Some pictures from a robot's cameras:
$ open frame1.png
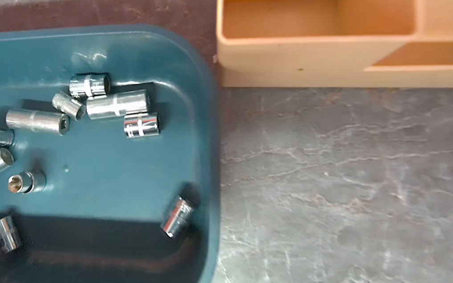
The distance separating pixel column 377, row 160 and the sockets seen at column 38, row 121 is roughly 251 millimeters.
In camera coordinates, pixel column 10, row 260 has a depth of 208 millimeters.
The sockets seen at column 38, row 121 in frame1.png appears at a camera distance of 210 millimeters.
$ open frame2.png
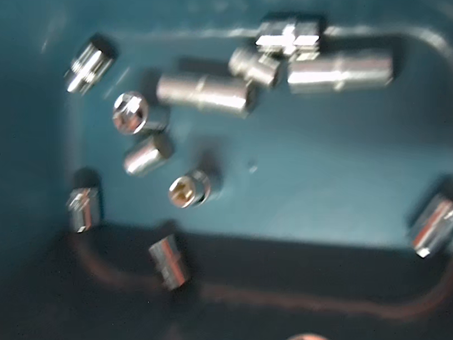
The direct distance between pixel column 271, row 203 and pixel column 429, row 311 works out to 94 millimeters.
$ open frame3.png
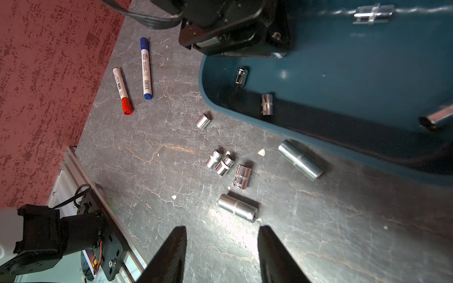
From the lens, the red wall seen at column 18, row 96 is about 400 millimeters away.
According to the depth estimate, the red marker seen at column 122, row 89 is 384 millimeters from the camera.
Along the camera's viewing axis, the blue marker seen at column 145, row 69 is 353 millimeters out.
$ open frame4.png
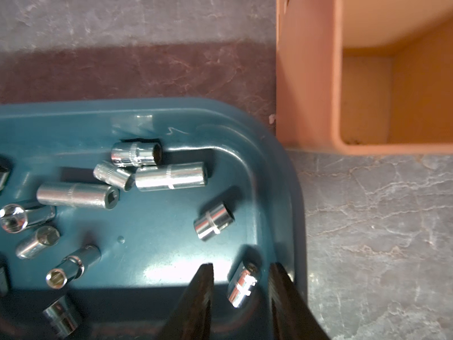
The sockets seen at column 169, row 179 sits 134 millimeters from the camera.
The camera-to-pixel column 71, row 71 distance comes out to 152 millimeters.
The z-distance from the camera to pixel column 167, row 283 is 155 millimeters.
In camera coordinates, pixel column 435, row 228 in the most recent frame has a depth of 141 millimeters.
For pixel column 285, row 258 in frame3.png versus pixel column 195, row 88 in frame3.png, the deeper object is pixel column 195, row 88 in frame3.png.
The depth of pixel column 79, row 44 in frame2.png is 229 millimeters.
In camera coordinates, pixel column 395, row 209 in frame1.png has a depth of 236 millimeters.
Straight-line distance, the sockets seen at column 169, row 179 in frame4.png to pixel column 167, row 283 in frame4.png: 81 millimeters.
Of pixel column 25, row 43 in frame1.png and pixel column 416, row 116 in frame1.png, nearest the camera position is pixel column 25, row 43 in frame1.png.
